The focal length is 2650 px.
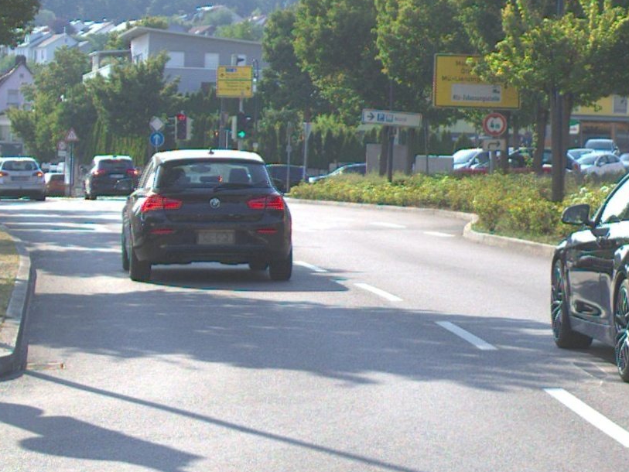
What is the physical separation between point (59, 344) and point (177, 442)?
19.4ft

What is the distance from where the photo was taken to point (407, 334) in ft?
67.0

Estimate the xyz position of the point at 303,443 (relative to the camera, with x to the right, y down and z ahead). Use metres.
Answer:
(-0.06, 1.03, 13.20)

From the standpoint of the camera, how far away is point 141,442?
13283 millimetres

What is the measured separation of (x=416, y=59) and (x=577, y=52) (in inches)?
1120

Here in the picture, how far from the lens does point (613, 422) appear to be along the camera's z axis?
14351mm

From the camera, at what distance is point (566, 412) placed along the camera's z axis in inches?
584

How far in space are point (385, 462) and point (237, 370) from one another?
4936 mm

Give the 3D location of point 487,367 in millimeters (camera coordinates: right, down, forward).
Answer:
(1151, 873, 17673)

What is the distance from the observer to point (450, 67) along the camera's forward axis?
7113cm

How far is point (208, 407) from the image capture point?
14.8 m

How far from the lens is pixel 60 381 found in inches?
649

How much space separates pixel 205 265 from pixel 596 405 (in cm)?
1341

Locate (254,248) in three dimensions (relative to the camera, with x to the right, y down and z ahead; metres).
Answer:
(-0.64, 0.13, 28.21)

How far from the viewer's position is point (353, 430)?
13.8 m

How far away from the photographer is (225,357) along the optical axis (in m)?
18.5
